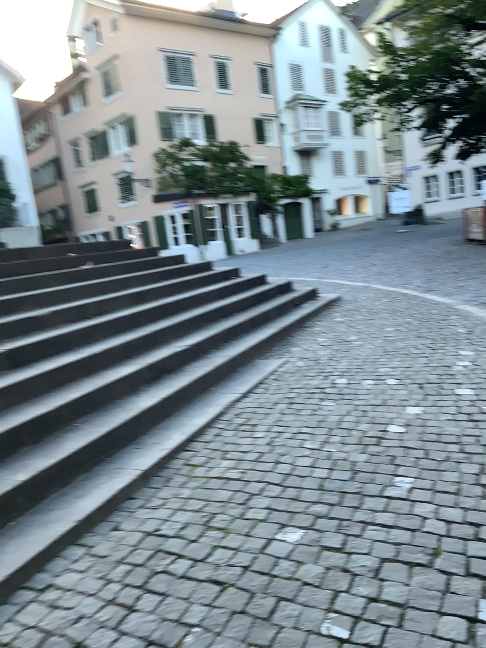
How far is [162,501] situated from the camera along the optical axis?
8.63ft

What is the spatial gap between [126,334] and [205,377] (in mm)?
845

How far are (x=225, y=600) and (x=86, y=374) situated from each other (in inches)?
89.9

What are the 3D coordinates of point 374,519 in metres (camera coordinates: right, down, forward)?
(0.56, 0.85, 2.27)

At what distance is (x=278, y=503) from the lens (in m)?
2.48

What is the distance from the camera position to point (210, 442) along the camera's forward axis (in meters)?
3.25

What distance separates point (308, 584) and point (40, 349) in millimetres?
2821

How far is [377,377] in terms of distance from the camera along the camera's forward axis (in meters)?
4.16

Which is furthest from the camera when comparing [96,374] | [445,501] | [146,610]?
[96,374]

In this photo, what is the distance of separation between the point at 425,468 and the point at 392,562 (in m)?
0.78

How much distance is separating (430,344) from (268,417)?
2.02 metres

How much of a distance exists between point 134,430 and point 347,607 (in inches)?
74.2

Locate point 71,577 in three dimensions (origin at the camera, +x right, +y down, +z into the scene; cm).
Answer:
(-66, 101, 210)

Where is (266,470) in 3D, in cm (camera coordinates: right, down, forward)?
(13, 81, 283)

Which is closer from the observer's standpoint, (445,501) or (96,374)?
(445,501)

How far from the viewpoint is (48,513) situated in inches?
98.1

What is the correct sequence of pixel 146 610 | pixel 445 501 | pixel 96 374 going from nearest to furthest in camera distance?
pixel 146 610 < pixel 445 501 < pixel 96 374

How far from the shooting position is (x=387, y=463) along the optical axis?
2.76 m

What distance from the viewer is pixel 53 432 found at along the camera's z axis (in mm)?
3104

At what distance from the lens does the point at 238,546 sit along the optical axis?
2.18 m

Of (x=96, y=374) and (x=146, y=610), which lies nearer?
(x=146, y=610)

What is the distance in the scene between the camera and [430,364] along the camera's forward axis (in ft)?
14.1
